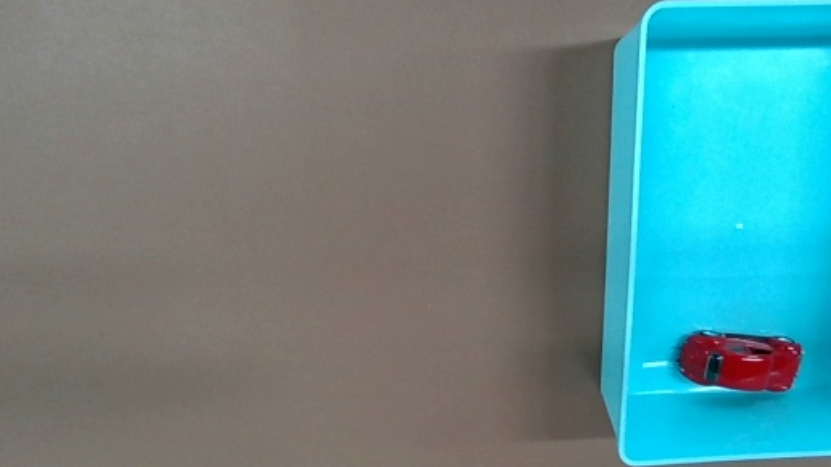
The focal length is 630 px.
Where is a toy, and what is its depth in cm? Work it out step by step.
Location: (731, 359)
Opposite edges: (680, 357), (797, 366)
Apparent size = √((797 − 680)² + (366 − 357)²) = 117 px
True size ≈ 9.5 cm
Distance from the camera = focal length × true size / apparent size = 630 × 9.5 / 117 = 51.2 cm
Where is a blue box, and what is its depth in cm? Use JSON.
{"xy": [799, 140], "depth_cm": 49.5}
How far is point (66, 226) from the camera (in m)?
0.491
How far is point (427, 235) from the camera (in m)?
0.507
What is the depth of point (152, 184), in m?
0.484
